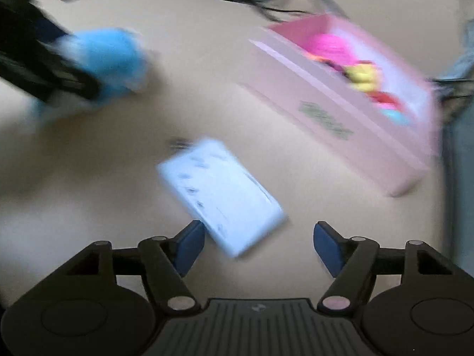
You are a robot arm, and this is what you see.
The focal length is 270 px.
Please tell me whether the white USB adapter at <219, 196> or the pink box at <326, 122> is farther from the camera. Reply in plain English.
Comparing the pink box at <326, 122> and the white USB adapter at <219, 196>, the more distant object is the pink box.
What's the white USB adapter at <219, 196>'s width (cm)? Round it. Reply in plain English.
Measured across, the white USB adapter at <219, 196> comes to 5 cm.
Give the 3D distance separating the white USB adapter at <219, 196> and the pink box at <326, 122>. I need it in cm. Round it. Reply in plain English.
Straight-line distance, the white USB adapter at <219, 196> to the pink box at <326, 122>: 12 cm.
